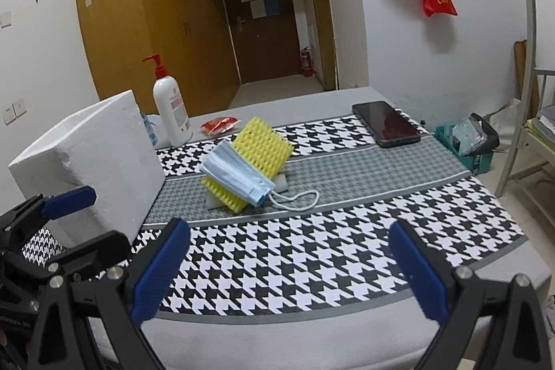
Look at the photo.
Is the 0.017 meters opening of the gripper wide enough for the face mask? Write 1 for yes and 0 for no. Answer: 0
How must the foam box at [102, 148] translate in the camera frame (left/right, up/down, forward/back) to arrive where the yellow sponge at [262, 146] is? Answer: right 0.188 meters, up 0.002 meters, forward 0.078 meters
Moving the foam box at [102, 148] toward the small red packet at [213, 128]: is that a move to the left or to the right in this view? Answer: right
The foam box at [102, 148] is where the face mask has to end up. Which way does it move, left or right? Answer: left
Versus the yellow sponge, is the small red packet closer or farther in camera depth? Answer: farther
